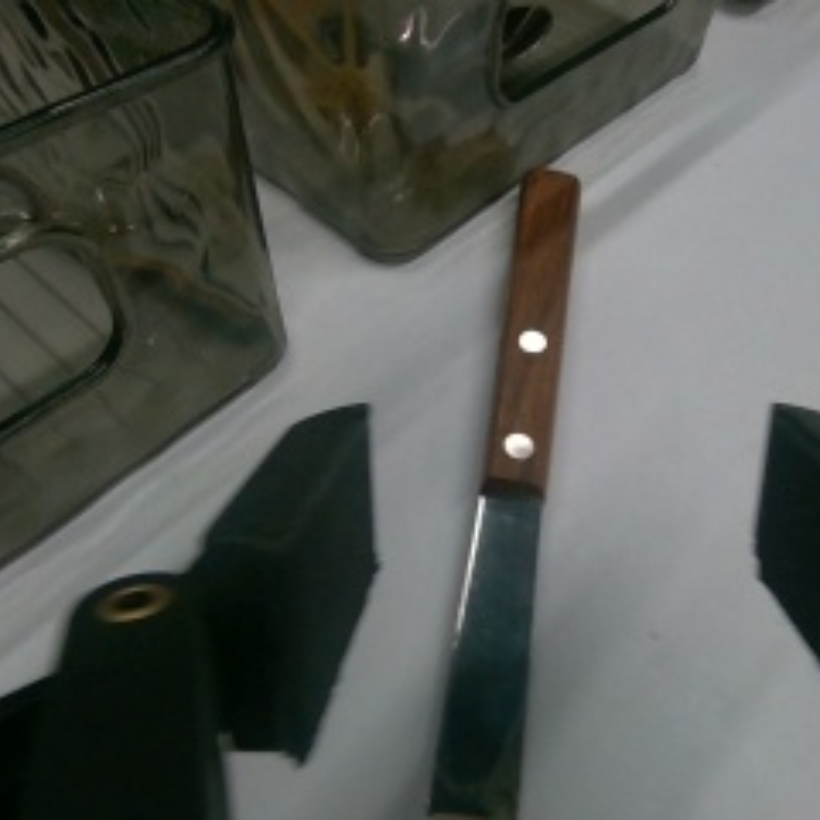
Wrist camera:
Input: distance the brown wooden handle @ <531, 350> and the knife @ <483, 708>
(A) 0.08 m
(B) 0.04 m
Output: A
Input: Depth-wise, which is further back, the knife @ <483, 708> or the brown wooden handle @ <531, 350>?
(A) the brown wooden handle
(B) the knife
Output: A
